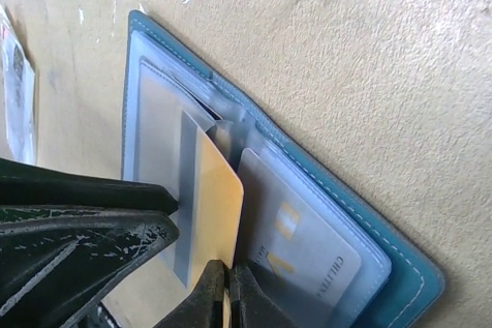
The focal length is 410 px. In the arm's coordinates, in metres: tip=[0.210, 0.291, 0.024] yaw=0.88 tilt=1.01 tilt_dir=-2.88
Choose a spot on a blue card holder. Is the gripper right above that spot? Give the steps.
Blue card holder: pixel (416, 281)
Going straight down, the gripper lands at: (257, 257)
Offset right in the picture ≈ 0.064 m
Offset up in the picture ≈ 0.019 m, after correcting for the viewing angle (in raw pixels, the point is below the landing spot)
Picture right, in the arm's axes = (cos(yaw), sin(yaw)) = (cos(0.88), sin(0.88)) = (0.637, 0.771)
Picture up, in the arm's axes = (-sin(yaw), cos(yaw)) = (-0.771, 0.637)
Move = offset right × picture right + offset up × picture up = 0.064 × (0.637, 0.771) + 0.019 × (-0.771, 0.637) = (0.026, 0.061) m
Target = tip + move = (0.210, 0.291) + (0.026, 0.061) = (0.236, 0.352) m
Distance to move = √(0.026² + 0.061²) = 0.066 m
Lined up (within 0.02 m)? 0.066 ≥ 0.02, so no
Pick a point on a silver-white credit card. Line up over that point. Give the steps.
Silver-white credit card: pixel (303, 265)
Going straight down, the gripper lands at: (257, 257)
Offset right in the picture ≈ 0.032 m
Offset up in the picture ≈ 0.013 m
Picture right, in the arm's axes = (cos(yaw), sin(yaw)) = (cos(0.88), sin(0.88)) = (0.637, 0.771)
Picture up, in the arm's axes = (-sin(yaw), cos(yaw)) = (-0.771, 0.637)
Move = offset right × picture right + offset up × picture up = 0.032 × (0.637, 0.771) + 0.013 × (-0.771, 0.637) = (0.010, 0.033) m
Target = tip + move = (0.210, 0.291) + (0.010, 0.033) = (0.220, 0.324) m
Distance to move = √(0.010² + 0.033²) = 0.034 m
Lined up before the move (within 0.02 m)? 0.034 ≥ 0.02, so no
